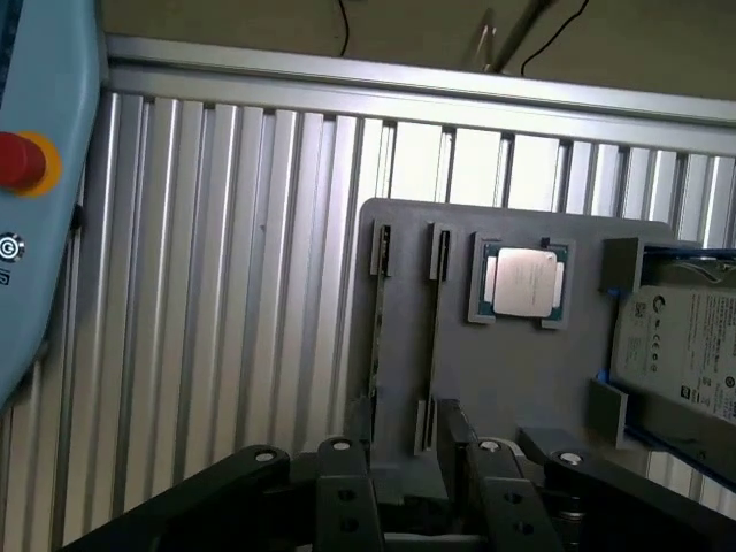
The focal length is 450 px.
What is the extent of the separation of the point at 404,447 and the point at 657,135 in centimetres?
27.1

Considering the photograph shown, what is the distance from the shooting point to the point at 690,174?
0.997 ft

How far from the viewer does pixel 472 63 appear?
111.2 centimetres

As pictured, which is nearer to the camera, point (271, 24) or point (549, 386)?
point (549, 386)

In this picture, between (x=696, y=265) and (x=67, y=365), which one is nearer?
(x=696, y=265)

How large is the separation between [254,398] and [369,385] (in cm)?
8.2

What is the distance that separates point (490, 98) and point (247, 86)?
0.529 feet

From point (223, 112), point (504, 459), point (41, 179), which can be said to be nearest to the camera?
point (504, 459)

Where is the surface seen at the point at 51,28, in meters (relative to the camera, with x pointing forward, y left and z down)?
(0.251, 0.177, -0.142)

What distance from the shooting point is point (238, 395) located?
0.998 ft

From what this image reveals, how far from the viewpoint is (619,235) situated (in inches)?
11.68

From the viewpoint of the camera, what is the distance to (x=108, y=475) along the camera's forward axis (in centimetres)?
30.5

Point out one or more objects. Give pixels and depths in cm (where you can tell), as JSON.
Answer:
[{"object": "ram", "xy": [375, 344], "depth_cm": 28.8}, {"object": "square silver processor chip", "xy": [523, 282], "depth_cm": 28.3}, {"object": "silver hard drive", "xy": [680, 344], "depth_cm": 23.5}, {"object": "flat grey plastic fixture", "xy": [519, 380], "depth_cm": 30.0}, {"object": "red round button", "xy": [17, 161]}]

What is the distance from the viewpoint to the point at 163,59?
0.961 ft

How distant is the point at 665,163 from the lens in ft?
0.994

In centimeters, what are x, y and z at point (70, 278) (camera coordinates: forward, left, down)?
(30.1, 19.9, -0.2)

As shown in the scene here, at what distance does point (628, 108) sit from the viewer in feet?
0.982

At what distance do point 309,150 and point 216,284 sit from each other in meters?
0.109
